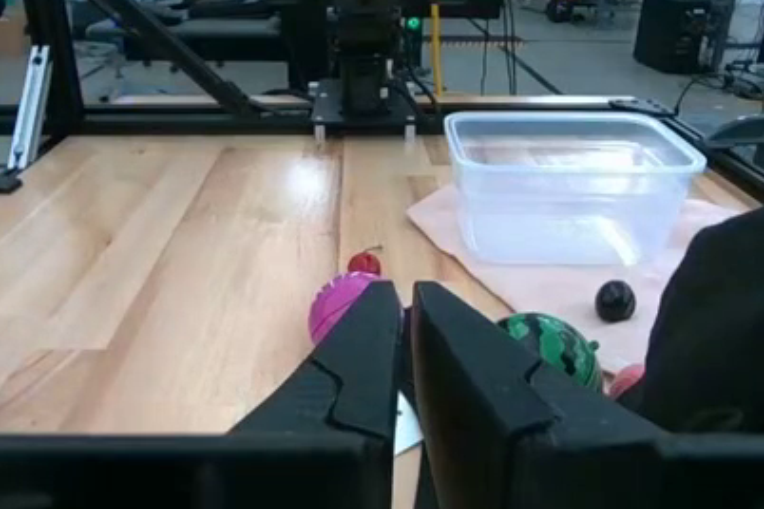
distance from fingertips to the ball near 544,335 = 20.9 centimeters
